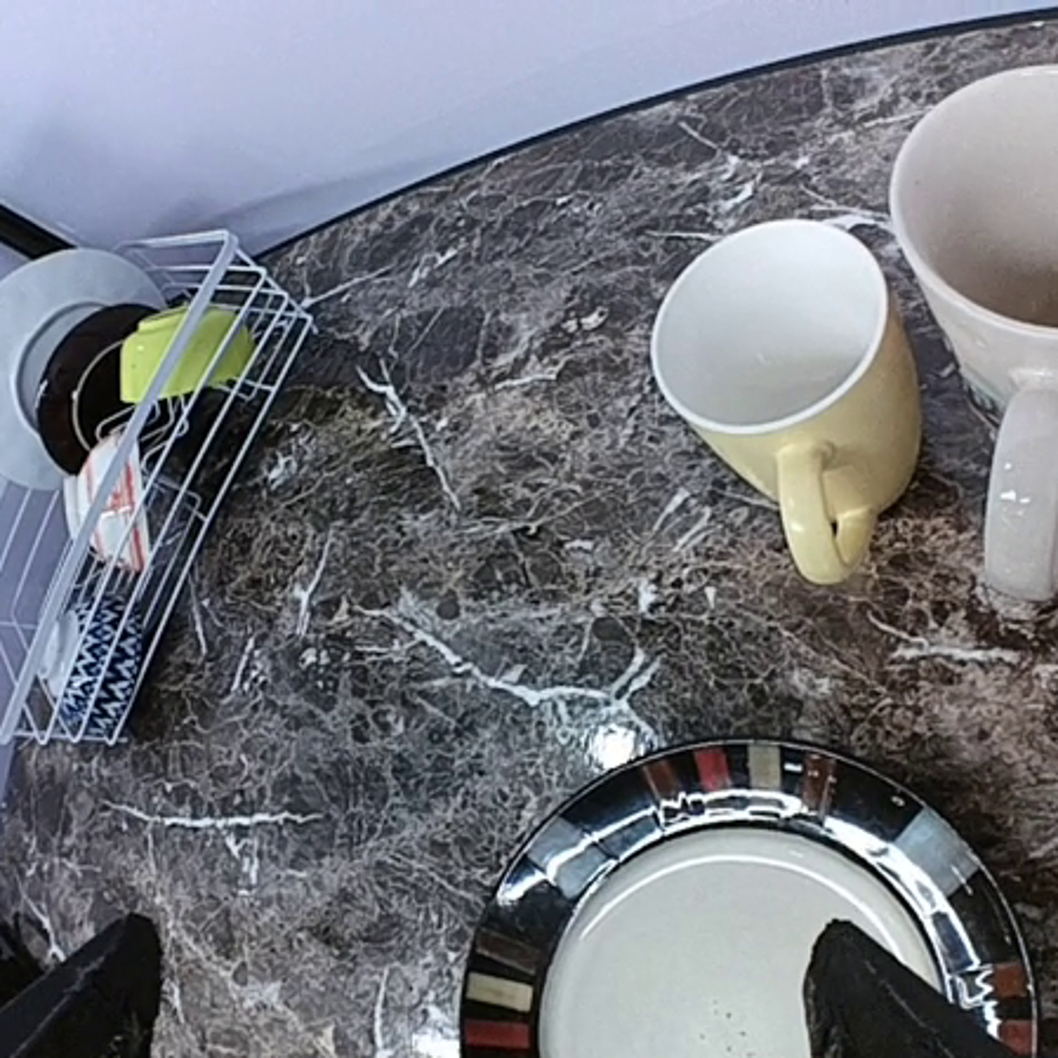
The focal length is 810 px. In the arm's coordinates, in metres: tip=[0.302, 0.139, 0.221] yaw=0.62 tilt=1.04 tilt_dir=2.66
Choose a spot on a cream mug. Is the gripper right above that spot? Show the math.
Cream mug: pixel (778, 342)
Going straight down, the gripper lands at: (853, 913)
Offset right in the picture ≈ 0.021 m (as if seen from straight overhead; perspective puts the point's pixel left of the landing spot)
Offset up in the picture ≈ 0.190 m
Picture right, in the arm's axes = (cos(yaw), sin(yaw)) = (cos(0.62), sin(0.62)) = (0.814, 0.581)
Picture up, in the arm's axes = (-sin(yaw), cos(yaw)) = (-0.581, 0.814)
Move = offset right * picture right + offset up * picture up = 0.021 * (0.814, 0.581) + 0.190 * (-0.581, 0.814) = (-0.093, 0.167) m
Goal = tip + move = (0.302, 0.139) + (-0.093, 0.167) = (0.209, 0.306) m
Length of the move = sqrt((-0.093)^2 + 0.167^2) = 0.191 m
Lined up (within 0.02 m)? 0.191 >= 0.02, so no
